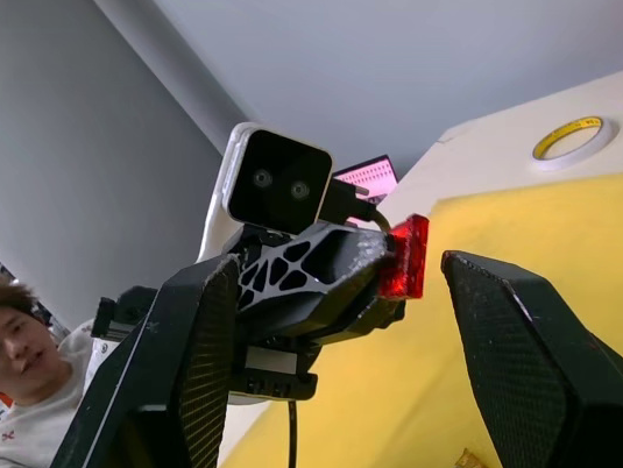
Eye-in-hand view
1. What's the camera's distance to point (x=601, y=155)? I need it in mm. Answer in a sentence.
Point (x=601, y=155) has a depth from the camera of 493mm.
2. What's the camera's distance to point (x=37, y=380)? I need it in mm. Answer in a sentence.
Point (x=37, y=380) has a depth from the camera of 857mm.
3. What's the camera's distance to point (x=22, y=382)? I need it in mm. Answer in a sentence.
Point (x=22, y=382) has a depth from the camera of 848mm.
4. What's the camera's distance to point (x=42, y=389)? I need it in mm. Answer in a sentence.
Point (x=42, y=389) has a depth from the camera of 862mm.
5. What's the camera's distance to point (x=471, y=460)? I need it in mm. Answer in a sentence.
Point (x=471, y=460) has a depth from the camera of 278mm.
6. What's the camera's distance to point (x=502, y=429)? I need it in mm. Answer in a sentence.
Point (x=502, y=429) has a depth from the camera of 80mm.
